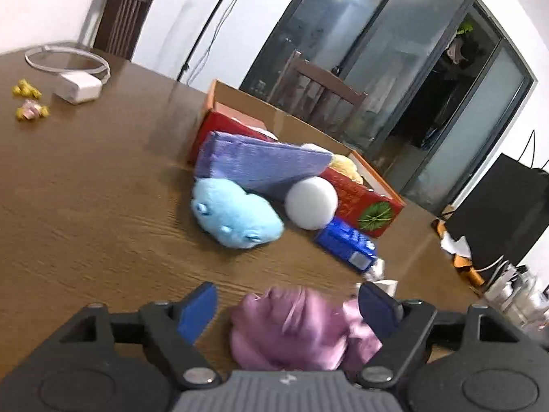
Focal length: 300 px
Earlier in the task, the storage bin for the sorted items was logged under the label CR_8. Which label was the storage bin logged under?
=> CR_8
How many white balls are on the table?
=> There is one white ball on the table.
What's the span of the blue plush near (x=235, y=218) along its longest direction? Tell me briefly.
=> 89mm.
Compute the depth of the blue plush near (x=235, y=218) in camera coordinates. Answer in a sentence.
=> The camera is 246mm from the blue plush near (x=235, y=218).
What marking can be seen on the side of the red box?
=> There is a round green design on the side of the red box.
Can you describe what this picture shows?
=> A gripper with blue pads faces a shiny pink cloth-like item on a brown wooden table, with a light blue plush, a white ball, a rolled purple cloth, a small blue box and an open red box behind it.
